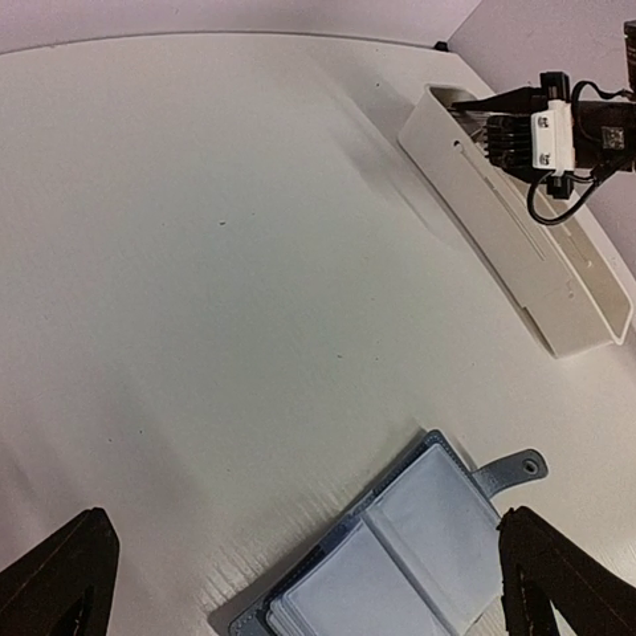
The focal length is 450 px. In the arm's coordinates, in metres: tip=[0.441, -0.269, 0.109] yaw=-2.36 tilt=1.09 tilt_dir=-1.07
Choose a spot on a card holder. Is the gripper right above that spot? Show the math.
Card holder: pixel (424, 558)
Going straight down, the gripper lands at: (195, 552)
Gap right in the picture ~ 0.112 m
Gap up in the picture ~ -0.002 m
Picture right, in the arm's axes = (cos(yaw), sin(yaw)) = (cos(-2.36), sin(-2.36)) = (-0.710, -0.704)
Picture up, in the arm's axes = (-sin(yaw), cos(yaw)) = (0.704, -0.710)
Move = gap right * picture right + gap up * picture up = 0.112 * (-0.710, -0.704) + (-0.002) * (0.704, -0.710) = (-0.081, -0.077) m
Target = tip + move = (0.441, -0.269) + (-0.081, -0.077) = (0.360, -0.346) m
Length of the move = sqrt((-0.081)**2 + (-0.077)**2) = 0.112 m
Lined up (within 0.02 m)? 0.112 >= 0.02, so no
